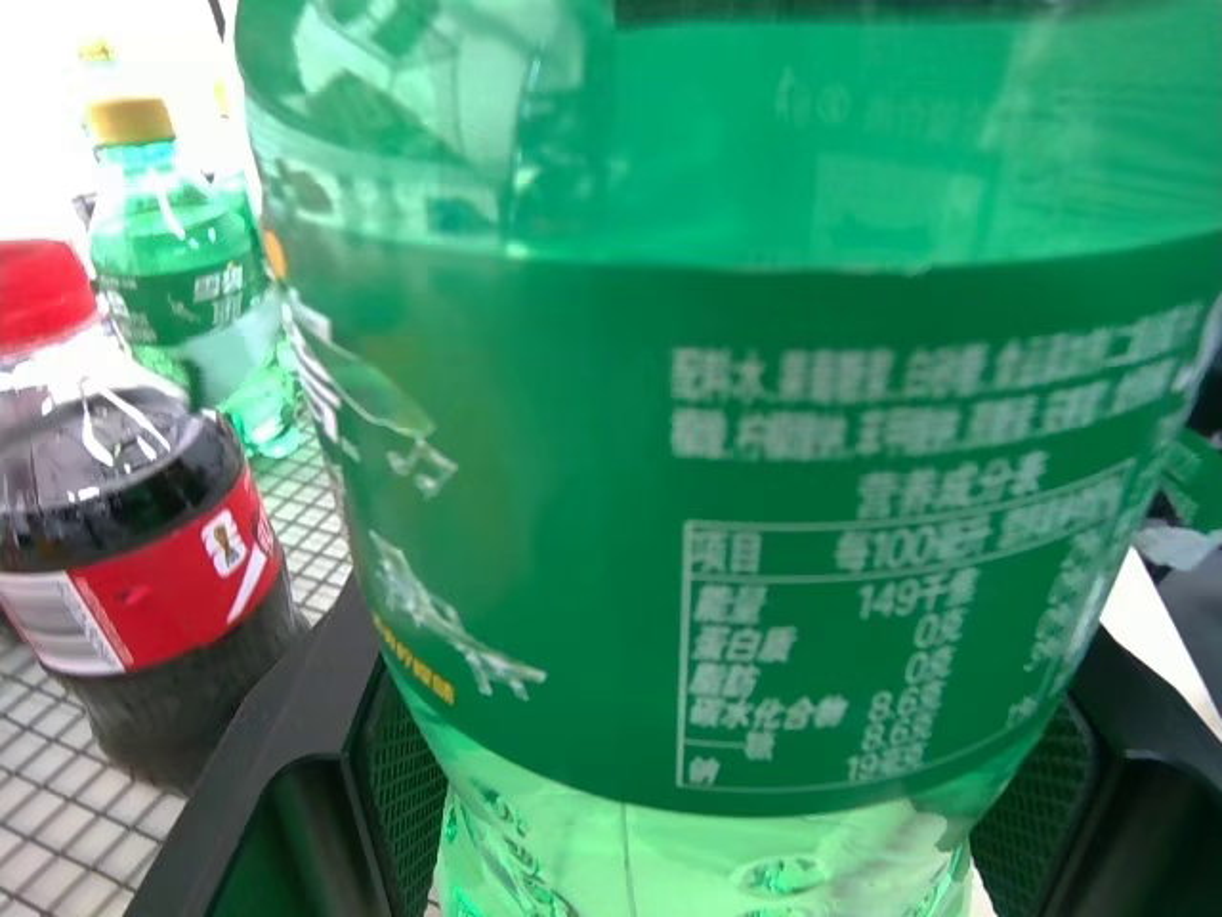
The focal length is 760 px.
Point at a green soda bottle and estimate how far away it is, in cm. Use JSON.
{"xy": [188, 291], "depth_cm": 30.1}
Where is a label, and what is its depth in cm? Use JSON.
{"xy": [125, 612], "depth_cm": 17.6}
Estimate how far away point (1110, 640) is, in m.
0.07
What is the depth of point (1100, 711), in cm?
6.1
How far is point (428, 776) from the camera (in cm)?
7.2
